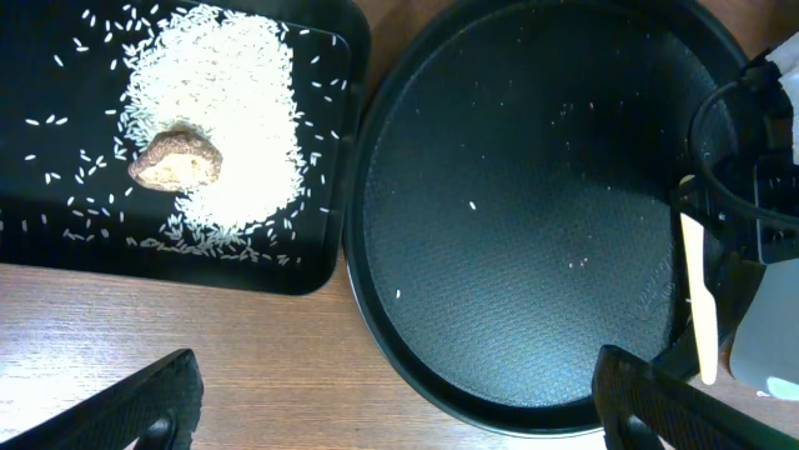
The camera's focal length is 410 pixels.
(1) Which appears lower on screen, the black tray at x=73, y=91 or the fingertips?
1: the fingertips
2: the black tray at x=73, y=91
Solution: 1
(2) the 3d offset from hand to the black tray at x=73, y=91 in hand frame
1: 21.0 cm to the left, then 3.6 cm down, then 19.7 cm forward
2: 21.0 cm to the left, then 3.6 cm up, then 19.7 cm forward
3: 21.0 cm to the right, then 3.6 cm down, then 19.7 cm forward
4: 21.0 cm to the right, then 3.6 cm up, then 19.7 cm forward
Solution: 2
